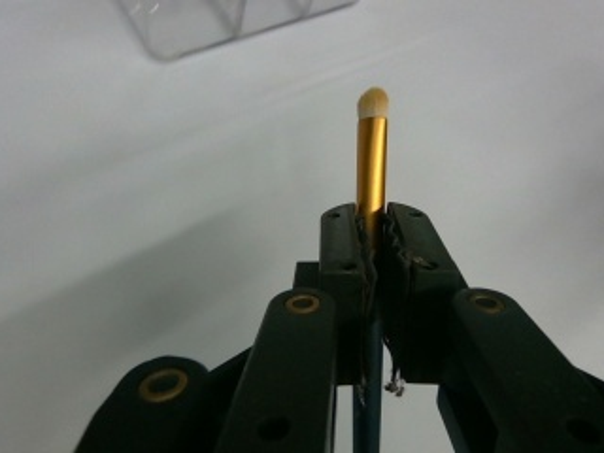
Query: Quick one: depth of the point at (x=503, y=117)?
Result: I'd estimate 24.4 cm.
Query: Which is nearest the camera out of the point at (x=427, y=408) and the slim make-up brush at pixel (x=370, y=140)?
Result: The slim make-up brush at pixel (x=370, y=140) is the nearer one.
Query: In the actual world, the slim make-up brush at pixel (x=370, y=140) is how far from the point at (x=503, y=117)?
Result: Looks like 18.7 cm.
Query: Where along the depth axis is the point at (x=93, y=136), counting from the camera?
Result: That's 17.8 cm.
